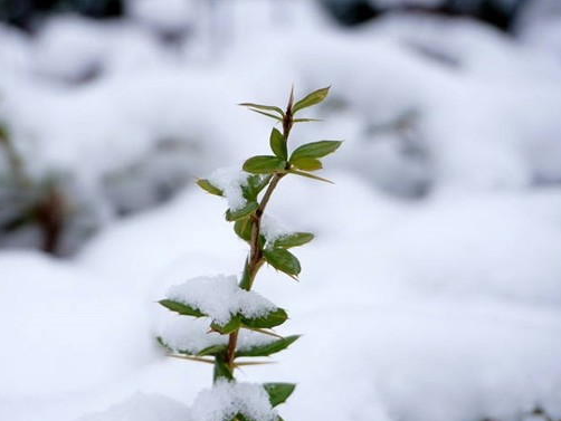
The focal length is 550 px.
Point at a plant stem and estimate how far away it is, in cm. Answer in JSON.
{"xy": [256, 237], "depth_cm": 15.1}
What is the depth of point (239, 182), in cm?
14.9
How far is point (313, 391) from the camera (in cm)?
22.5
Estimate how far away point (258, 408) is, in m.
0.160
